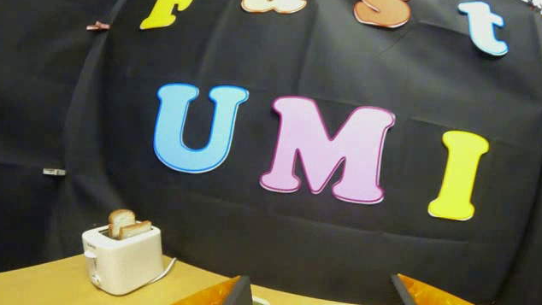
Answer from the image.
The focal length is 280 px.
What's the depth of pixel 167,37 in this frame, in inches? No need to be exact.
I'd say 36 in.
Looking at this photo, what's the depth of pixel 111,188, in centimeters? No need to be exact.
The camera is 94 cm from pixel 111,188.
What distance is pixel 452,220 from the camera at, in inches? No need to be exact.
Pixel 452,220 sits about 25 in away.
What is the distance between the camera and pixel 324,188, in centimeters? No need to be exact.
Around 74 cm.
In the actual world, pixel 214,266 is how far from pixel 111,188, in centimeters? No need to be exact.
Best guess: 52 cm.
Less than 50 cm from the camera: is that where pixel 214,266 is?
No
